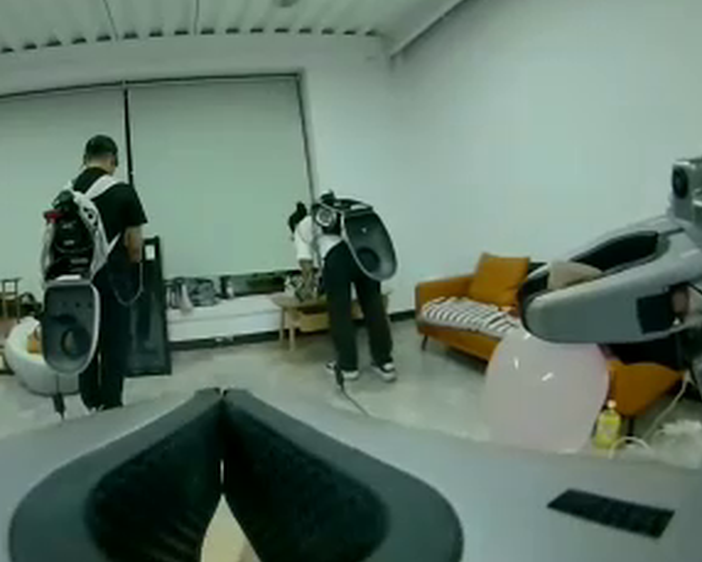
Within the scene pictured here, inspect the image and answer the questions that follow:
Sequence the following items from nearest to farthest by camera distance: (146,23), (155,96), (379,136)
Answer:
1. (146,23)
2. (155,96)
3. (379,136)

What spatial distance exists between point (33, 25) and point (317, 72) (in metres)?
2.904

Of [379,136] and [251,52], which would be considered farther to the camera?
[379,136]

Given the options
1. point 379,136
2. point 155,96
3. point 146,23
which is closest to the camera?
point 146,23

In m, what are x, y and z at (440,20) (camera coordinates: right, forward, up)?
(1.026, 3.171, 2.408)

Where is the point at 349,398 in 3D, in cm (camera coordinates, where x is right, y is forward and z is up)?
(1.2, 245.3, -75.8)

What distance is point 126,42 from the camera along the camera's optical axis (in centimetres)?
266.3

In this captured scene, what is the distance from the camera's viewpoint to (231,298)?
359.8 cm

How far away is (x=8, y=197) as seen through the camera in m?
2.560

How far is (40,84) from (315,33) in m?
2.993

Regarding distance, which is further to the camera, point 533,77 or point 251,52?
point 251,52

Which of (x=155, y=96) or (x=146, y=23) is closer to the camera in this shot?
(x=146, y=23)

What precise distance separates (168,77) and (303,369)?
308.8 centimetres

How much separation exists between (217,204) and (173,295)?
103.0 centimetres

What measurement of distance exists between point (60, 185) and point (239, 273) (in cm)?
209.9

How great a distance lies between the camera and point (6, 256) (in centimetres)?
263.3

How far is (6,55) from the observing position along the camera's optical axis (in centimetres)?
212.2

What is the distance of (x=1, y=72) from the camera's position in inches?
84.41

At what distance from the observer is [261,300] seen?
3619mm

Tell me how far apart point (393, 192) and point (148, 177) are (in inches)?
103.16

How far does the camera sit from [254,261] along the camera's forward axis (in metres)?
3.713

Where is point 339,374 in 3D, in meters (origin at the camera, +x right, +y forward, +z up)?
(-0.062, 2.681, -0.656)

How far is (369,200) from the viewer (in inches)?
156.46
